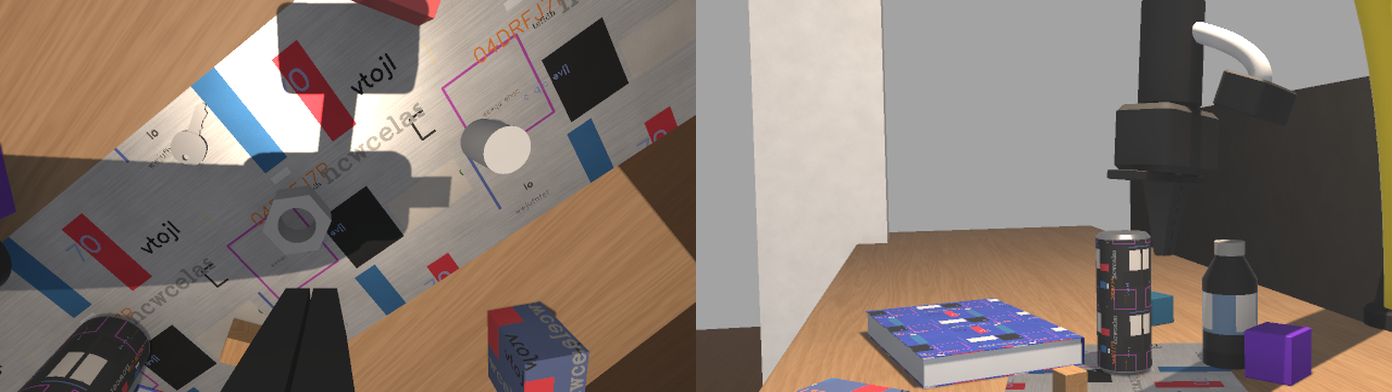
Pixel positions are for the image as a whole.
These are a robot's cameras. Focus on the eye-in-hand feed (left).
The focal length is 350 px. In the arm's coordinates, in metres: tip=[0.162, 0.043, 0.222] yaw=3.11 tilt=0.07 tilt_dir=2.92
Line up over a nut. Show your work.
Nut: pixel (292, 235)
Going straight down, the gripper lands at: (315, 175)
Gap right in the picture ≈ -0.016 m
Gap up in the picture ≈ -0.039 m
Picture right, in the arm's axes = (cos(yaw), sin(yaw)) = (cos(3.11), sin(3.11)) = (-1.000, 0.032)
Picture up, in the arm's axes = (-sin(yaw), cos(yaw)) = (-0.032, -1.000)
Move = gap right · picture right + gap up · picture up = -0.016 · (-1.000, 0.032) + (-0.039) · (-0.032, -1.000) = (0.017, 0.038) m
New position = tip + move = (0.162, 0.043) + (0.017, 0.038) = (0.179, 0.081) m
Distance to move = √(0.017² + 0.038²) = 0.042 m
Lined up to begin with (within 0.02 m)? 0.042 ≥ 0.02, so no
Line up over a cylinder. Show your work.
Cylinder: pixel (496, 145)
Going straight down, the gripper lands at: (315, 175)
Gap right in the picture ≈ 0.104 m
Gap up in the picture ≈ 0.025 m
Picture right, in the arm's axes = (cos(yaw), sin(yaw)) = (cos(3.11), sin(3.11)) = (-1.000, 0.032)
Picture up, in the arm's axes = (-sin(yaw), cos(yaw)) = (-0.032, -1.000)
Move = gap right · picture right + gap up · picture up = 0.104 · (-1.000, 0.032) + 0.025 · (-0.032, -1.000) = (-0.105, -0.022) m
New position = tip + move = (0.162, 0.043) + (-0.105, -0.022) = (0.057, 0.021) m
Distance to move = √((-0.105)² + (-0.022)²) = 0.107 m
Lined up to begin with (within 0.02 m)? 0.107 ≥ 0.02, so no
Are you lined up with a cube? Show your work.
Cube: pixel (238, 341)
Going straight down, the gripper lands at: (315, 175)
Gap right in the picture ≈ -0.056 m
Gap up in the picture ≈ -0.114 m
Picture right, in the arm's axes = (cos(yaw), sin(yaw)) = (cos(3.11), sin(3.11)) = (-1.000, 0.032)
Picture up, in the arm's axes = (-sin(yaw), cos(yaw)) = (-0.032, -1.000)
Move = gap right · picture right + gap up · picture up = -0.056 · (-1.000, 0.032) + (-0.114) · (-0.032, -1.000) = (0.060, 0.112) m
New position = tip + move = (0.162, 0.043) + (0.060, 0.112) = (0.222, 0.155) m
Distance to move = √(0.060² + 0.112²) = 0.127 m
Lined up (within 0.02 m)? 0.127 ≥ 0.02, so no
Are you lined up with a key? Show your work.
Key: pixel (191, 139)
Going straight down, the gripper lands at: (315, 175)
Gap right in the picture ≈ -0.076 m
Gap up in the picture ≈ 0.025 m
Picture right, in the arm's axes = (cos(yaw), sin(yaw)) = (cos(3.11), sin(3.11)) = (-1.000, 0.032)
Picture up, in the arm's axes = (-sin(yaw), cos(yaw)) = (-0.032, -1.000)
Move = gap right · picture right + gap up · picture up = -0.076 · (-1.000, 0.032) + 0.025 · (-0.032, -1.000) = (0.075, -0.027) m
New position = tip + move = (0.162, 0.043) + (0.075, -0.027) = (0.237, 0.016) m
Distance to move = √(0.075² + (-0.027)²) = 0.080 m
Lined up (within 0.02 m)? 0.080 ≥ 0.02, so no
